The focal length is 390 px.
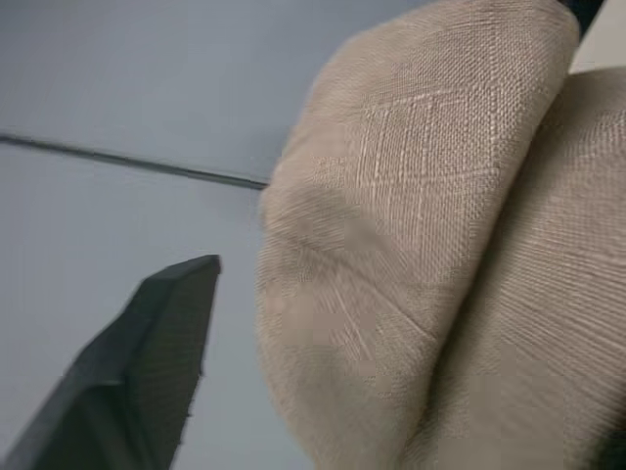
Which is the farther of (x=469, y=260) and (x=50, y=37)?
(x=50, y=37)

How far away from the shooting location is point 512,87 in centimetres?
7.1

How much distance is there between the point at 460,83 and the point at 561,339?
0.167 feet

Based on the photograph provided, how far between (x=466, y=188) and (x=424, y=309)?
2.4 cm

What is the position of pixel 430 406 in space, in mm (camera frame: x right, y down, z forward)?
(25, 36, 80)

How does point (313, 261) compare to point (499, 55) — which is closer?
point (499, 55)

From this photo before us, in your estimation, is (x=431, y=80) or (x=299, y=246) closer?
(x=431, y=80)

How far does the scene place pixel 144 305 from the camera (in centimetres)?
7.3

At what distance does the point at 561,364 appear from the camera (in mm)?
63

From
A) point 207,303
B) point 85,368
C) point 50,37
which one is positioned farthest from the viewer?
point 50,37

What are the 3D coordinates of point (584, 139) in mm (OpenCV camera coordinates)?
(50, -18, 70)

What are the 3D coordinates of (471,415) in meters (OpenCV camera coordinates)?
(0.032, 0.036, 0.076)

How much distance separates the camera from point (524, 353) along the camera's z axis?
0.068 metres

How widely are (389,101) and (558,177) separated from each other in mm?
40

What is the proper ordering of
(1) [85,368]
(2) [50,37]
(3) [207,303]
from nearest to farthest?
1. (1) [85,368]
2. (3) [207,303]
3. (2) [50,37]

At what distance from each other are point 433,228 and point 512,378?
0.031 meters

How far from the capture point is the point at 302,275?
119 millimetres

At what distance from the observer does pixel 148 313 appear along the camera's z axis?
70 mm

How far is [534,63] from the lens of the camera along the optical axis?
71 mm

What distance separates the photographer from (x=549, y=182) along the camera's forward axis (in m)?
0.070

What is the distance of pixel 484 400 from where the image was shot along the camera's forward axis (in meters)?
0.074
